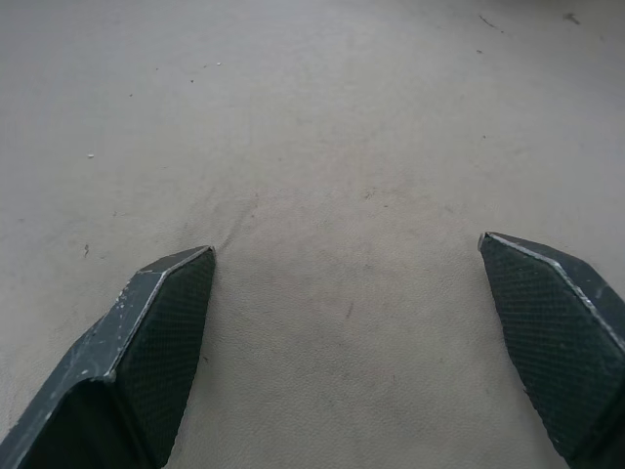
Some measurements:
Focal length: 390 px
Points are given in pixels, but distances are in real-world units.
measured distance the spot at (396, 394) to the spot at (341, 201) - 55 millimeters
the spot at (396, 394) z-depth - 91 millimeters
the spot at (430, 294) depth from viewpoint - 101 millimeters
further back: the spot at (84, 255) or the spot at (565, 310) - The spot at (84, 255)
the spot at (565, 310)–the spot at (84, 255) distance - 114 millimeters
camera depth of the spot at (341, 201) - 115 millimeters
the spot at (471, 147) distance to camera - 125 millimeters
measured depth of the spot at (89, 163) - 119 millimeters
